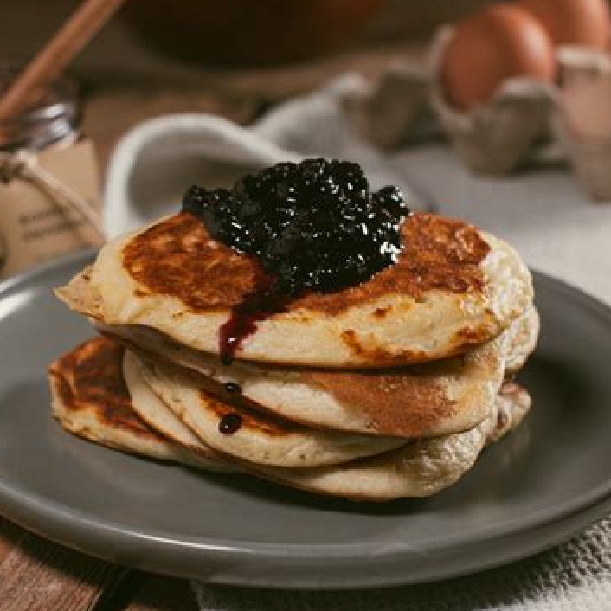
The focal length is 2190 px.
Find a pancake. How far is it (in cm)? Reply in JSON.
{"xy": [314, 328], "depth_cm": 55.3}
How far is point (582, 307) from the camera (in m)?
0.642
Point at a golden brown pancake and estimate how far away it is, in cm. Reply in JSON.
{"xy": [324, 482], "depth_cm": 55.6}
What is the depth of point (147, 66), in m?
0.970
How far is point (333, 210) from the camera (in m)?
0.584
